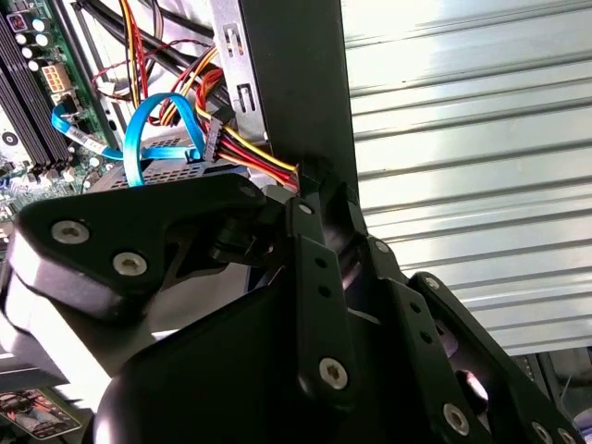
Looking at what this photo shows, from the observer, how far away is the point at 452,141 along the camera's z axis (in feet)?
1.112

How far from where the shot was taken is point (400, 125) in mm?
330

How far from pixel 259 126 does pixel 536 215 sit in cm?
35.3

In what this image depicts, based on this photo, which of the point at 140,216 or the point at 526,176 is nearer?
the point at 140,216

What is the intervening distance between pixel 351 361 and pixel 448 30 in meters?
0.306

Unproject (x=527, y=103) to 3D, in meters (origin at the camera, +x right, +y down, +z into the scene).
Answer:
(0.207, -0.104, 0.322)

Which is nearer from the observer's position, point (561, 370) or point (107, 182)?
point (107, 182)

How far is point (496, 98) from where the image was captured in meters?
0.320

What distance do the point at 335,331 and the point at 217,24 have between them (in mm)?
121

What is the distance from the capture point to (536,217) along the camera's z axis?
383mm

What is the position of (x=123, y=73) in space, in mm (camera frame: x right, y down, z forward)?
(-137, -117, 290)

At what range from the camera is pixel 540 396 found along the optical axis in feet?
0.293

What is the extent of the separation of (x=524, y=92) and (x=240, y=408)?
36.1cm

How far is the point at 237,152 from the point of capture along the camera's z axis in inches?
6.18

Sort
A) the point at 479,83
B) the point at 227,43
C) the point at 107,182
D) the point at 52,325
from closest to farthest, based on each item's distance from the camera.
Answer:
the point at 52,325, the point at 227,43, the point at 107,182, the point at 479,83

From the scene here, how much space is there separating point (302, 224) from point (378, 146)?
9.77 inches

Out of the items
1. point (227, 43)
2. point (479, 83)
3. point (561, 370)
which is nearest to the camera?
point (227, 43)

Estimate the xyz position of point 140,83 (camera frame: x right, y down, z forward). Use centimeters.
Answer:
(-10.0, -8.8, 23.4)

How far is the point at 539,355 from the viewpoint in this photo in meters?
0.500

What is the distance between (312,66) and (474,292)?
38.7 centimetres

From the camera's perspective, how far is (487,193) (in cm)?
36.8

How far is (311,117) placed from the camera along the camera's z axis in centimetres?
15.1
